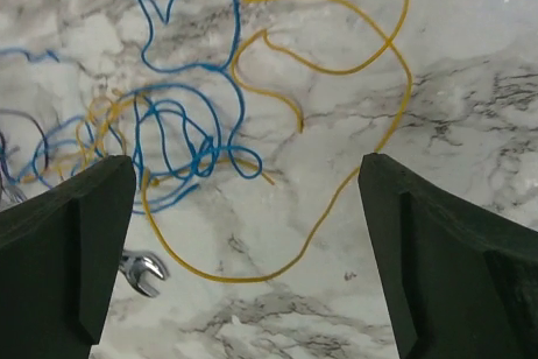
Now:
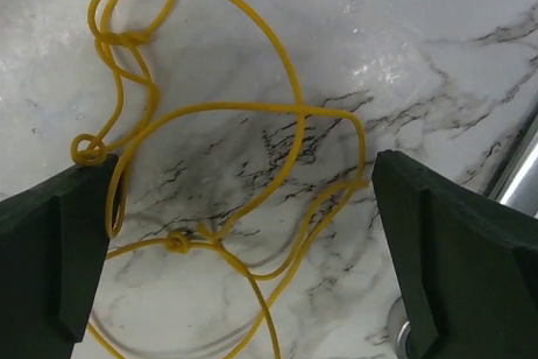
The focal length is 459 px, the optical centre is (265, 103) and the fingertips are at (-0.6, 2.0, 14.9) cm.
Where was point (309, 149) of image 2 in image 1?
[524, 99]
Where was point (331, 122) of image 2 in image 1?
out of view
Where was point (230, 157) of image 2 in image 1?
[465, 84]
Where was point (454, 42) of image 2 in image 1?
out of view
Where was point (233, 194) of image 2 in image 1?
[455, 110]
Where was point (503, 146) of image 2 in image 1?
out of view
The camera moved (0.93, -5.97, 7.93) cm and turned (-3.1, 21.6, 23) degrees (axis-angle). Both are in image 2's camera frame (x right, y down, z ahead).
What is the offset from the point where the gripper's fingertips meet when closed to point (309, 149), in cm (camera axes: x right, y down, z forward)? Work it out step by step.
Match in image 1: (524, 99)
Lens distortion: small
With the camera's turn undone = (524, 99) rotated by (3.1, -21.6, -23) degrees = (310, 19)
Disparity in y = 19 − 149 = -130 px
Pixels from centre = 19 − 103 = -84 px
Depth = (focal length × move down − pixels from centre × move ahead) / disparity = (459 × (-5.97) − (-84) × 7.93) / (-130) = (-2740.23 − (-666.12)) / (-130) = -2074.11 / (-130) = 16.0 cm
Right of the camera = (x − centre x) × depth / focal length = (309 − 265) × 16.0 / 459 = 1.5 cm
Down from the camera = (y − centre y) × depth / focal length = (149 − 103) × 16.0 / 459 = 1.6 cm
From the fingertips = (right, down, depth) − fingertips = (1.5, 1.6, 16.0) − (-0.6, 2.0, 14.9) = (2.1, -0.4, 1.1) cm
Would closing now pinch that exact spot? maybe
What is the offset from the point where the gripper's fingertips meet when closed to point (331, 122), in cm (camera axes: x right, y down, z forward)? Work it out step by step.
Match in image 1: out of view, so can't triangulate
Estimated depth ≈ 15.6 cm
Right of the camera = (x − centre x) × depth / focal length = (331 − 265) × 15.6 / 459 = 2.2 cm
Down from the camera = (y − centre y) × depth / focal length = (122 − 103) × 15.6 / 459 = 0.6 cm
From the fingertips = (right, down, depth) − fingertips = (2.2, 0.6, 15.6) − (-0.6, 2.0, 14.9) = (2.8, -1.4, 0.7) cm
Would closing now pinch that exact spot? maybe
